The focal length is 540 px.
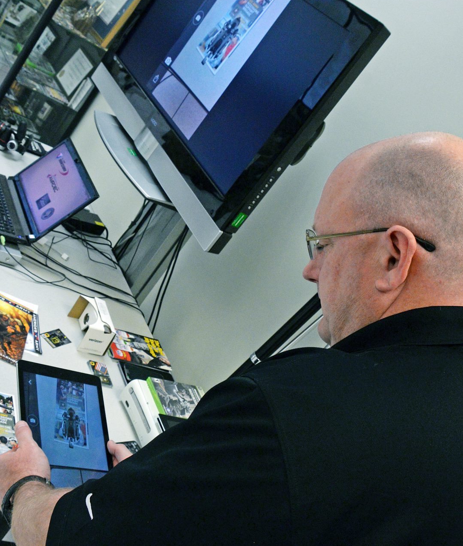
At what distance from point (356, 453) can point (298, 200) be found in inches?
53.3

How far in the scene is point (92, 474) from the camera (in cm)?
111

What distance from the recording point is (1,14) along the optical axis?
2.58 m

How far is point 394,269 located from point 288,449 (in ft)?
1.10

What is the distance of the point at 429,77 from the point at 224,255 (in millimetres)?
954

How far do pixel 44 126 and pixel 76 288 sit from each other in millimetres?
1519

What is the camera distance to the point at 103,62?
7.12 feet

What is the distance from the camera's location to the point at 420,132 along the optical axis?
907 mm

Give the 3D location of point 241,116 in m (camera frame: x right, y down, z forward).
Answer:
(0.03, -0.44, 1.52)

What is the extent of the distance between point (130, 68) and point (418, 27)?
1013 millimetres

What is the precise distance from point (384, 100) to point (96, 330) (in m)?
1.11

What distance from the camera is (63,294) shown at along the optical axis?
1642 mm

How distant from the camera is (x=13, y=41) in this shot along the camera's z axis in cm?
259

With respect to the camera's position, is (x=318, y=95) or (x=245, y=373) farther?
(x=318, y=95)

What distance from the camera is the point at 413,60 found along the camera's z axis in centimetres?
162

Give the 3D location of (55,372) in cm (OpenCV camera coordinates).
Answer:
(-40, 23, 124)

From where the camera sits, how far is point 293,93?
1.40m

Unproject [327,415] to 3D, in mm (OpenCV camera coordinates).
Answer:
(113, 169, 634)

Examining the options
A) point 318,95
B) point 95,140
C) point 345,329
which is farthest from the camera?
point 95,140

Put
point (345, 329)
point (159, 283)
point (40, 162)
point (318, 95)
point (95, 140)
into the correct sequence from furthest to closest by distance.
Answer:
point (95, 140)
point (159, 283)
point (40, 162)
point (318, 95)
point (345, 329)

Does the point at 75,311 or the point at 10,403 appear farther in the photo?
the point at 75,311

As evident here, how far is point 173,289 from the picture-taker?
7.61 feet

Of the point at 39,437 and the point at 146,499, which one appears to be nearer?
the point at 146,499
